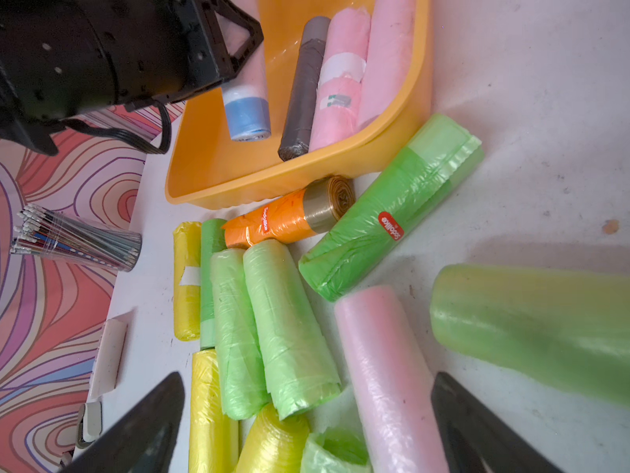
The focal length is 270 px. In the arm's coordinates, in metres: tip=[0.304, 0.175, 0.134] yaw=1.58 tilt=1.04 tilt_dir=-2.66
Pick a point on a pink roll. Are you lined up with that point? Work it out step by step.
Pink roll: pixel (387, 377)
Going straight down, the gripper lands at: (396, 377)
Gap right in the image ≈ -0.004 m
Gap up in the image ≈ 0.000 m
Image right, in the arm's axes = (cos(yaw), sin(yaw)) = (cos(1.58), sin(1.58)) = (-0.009, 1.000)
Image up, in the arm's axes = (-sin(yaw), cos(yaw)) = (-1.000, -0.009)
Move = gap right * image right + gap up * image up = -0.004 * (-0.009, 1.000) + 0.000 * (-1.000, -0.009) = (0.000, -0.004) m
Goal = tip + move = (0.304, 0.175) + (0.000, -0.004) = (0.304, 0.171) m
Length of the move = sqrt(0.000^2 + (-0.004)^2) = 0.004 m
Lined up (within 0.02 m)? 0.004 < 0.02, so yes
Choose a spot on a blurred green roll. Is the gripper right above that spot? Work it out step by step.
Blurred green roll: pixel (575, 340)
Going straight down, the gripper lands at: (396, 377)
Gap right in the image ≈ 0.082 m
Gap up in the image ≈ 0.016 m
Image right, in the arm's axes = (cos(yaw), sin(yaw)) = (cos(1.58), sin(1.58)) = (-0.009, 1.000)
Image up, in the arm's axes = (-sin(yaw), cos(yaw)) = (-1.000, -0.009)
Move = gap right * image right + gap up * image up = 0.082 * (-0.009, 1.000) + 0.016 * (-1.000, -0.009) = (-0.017, 0.082) m
Goal = tip + move = (0.304, 0.175) + (-0.017, 0.082) = (0.287, 0.257) m
Length of the move = sqrt((-0.017)^2 + 0.082^2) = 0.084 m
Lined up (within 0.02 m)? 0.084 >= 0.02, so no
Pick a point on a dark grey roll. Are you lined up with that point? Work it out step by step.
Dark grey roll: pixel (302, 89)
Going straight down, the gripper lands at: (396, 377)
Gap right in the image ≈ -0.064 m
Gap up in the image ≈ 0.256 m
Image right, in the arm's axes = (cos(yaw), sin(yaw)) = (cos(1.58), sin(1.58)) = (-0.009, 1.000)
Image up, in the arm's axes = (-sin(yaw), cos(yaw)) = (-1.000, -0.009)
Move = gap right * image right + gap up * image up = -0.064 * (-0.009, 1.000) + 0.256 * (-1.000, -0.009) = (-0.255, -0.066) m
Goal = tip + move = (0.304, 0.175) + (-0.255, -0.066) = (0.049, 0.109) m
Length of the move = sqrt((-0.255)^2 + (-0.066)^2) = 0.263 m
Lined up (within 0.02 m)? 0.263 >= 0.02, so no
